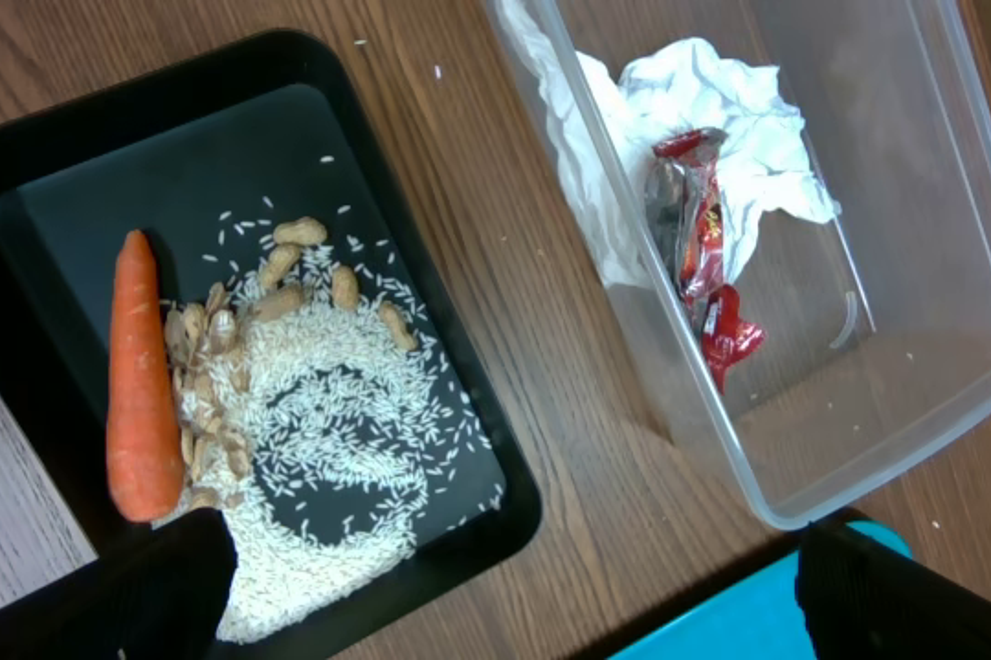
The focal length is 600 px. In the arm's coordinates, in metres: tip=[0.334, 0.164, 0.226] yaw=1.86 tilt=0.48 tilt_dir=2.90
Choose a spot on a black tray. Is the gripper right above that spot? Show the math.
Black tray: at (24, 176)
Where the gripper would land: (405, 375)
Gap right in the picture ≈ -0.172 m
Gap up in the picture ≈ 0.094 m
Picture right, in the arm's axes = (cos(yaw), sin(yaw)) = (cos(1.86), sin(1.86)) = (-0.285, 0.958)
Picture up, in the arm's axes = (-sin(yaw), cos(yaw)) = (-0.958, -0.285)
Move = gap right * picture right + gap up * picture up = -0.172 * (-0.285, 0.958) + 0.094 * (-0.958, -0.285) = (-0.041, -0.192) m
Target = tip + move = (0.334, 0.164) + (-0.041, -0.192) = (0.293, -0.028) m
Distance to move = sqrt((-0.041)^2 + (-0.192)^2) = 0.196 m
Lined up (within 0.02 m)? 0.196 >= 0.02, so no
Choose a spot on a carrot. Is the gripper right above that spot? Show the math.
Carrot: at (145, 468)
Where the gripper would land: (405, 375)
Gap right in the picture ≈ -0.118 m
Gap up in the picture ≈ -0.038 m
Picture right, in the arm's axes = (cos(yaw), sin(yaw)) = (cos(1.86), sin(1.86)) = (-0.285, 0.958)
Picture up, in the arm's axes = (-sin(yaw), cos(yaw)) = (-0.958, -0.285)
Move = gap right * picture right + gap up * picture up = -0.118 * (-0.285, 0.958) + (-0.038) * (-0.958, -0.285) = (0.070, -0.102) m
Target = tip + move = (0.334, 0.164) + (0.070, -0.102) = (0.404, 0.062) m
Distance to move = sqrt(0.070^2 + (-0.102)^2) = 0.124 m
Lined up (within 0.02 m)? 0.124 >= 0.02, so no
